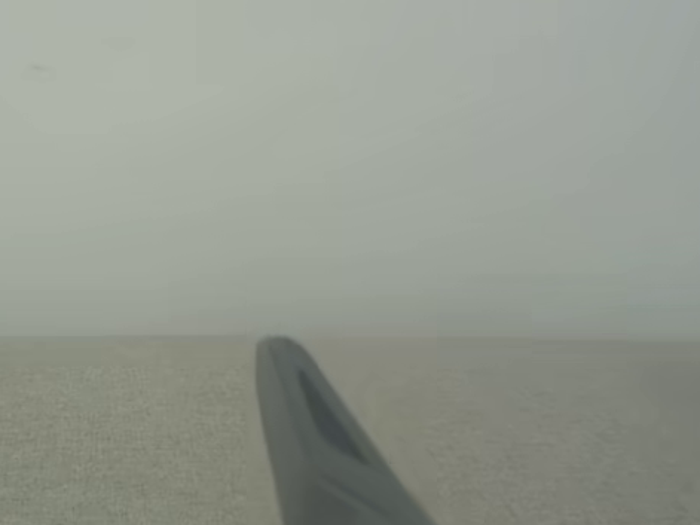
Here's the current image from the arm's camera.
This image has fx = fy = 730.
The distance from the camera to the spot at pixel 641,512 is 15.7 in.
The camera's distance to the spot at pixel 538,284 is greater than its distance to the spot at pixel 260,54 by 6.5 in.
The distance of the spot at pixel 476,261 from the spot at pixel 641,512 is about 14.7 in.
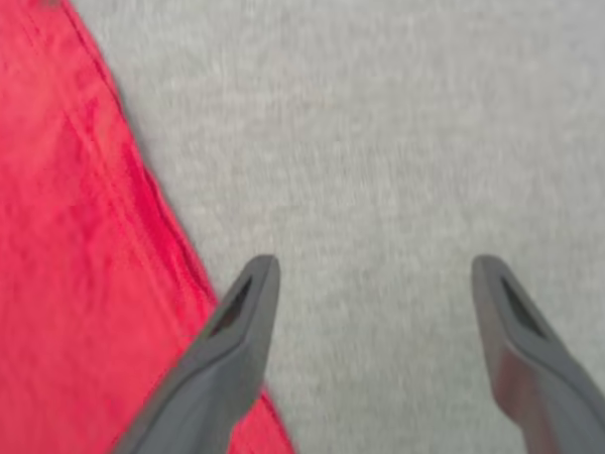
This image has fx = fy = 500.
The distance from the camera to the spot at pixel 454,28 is 7.4 in.
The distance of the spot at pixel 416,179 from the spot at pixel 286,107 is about 2.2 in.
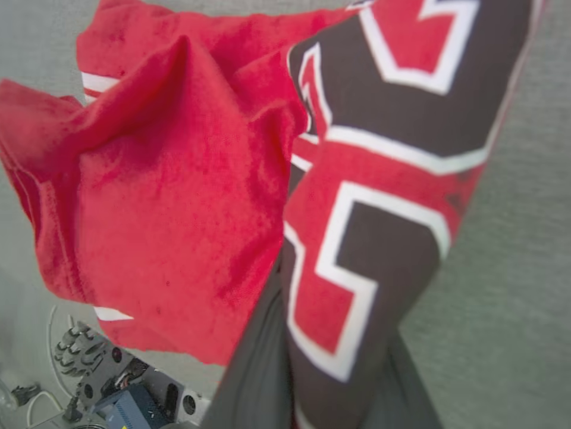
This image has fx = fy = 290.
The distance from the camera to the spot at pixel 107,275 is 6.1 in.
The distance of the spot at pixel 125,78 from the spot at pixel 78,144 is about 1.7 in.
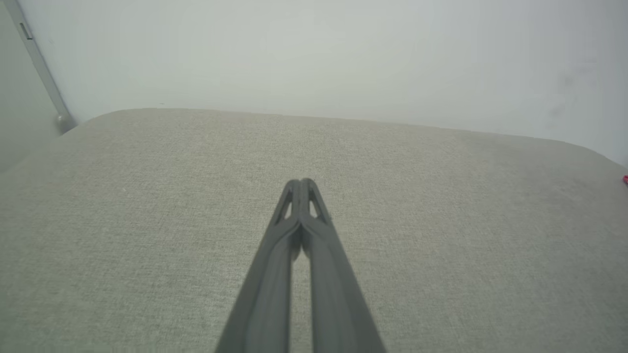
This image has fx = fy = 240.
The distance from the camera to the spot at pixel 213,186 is 10.8 in.
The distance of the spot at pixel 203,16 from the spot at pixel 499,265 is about 26.8 in.
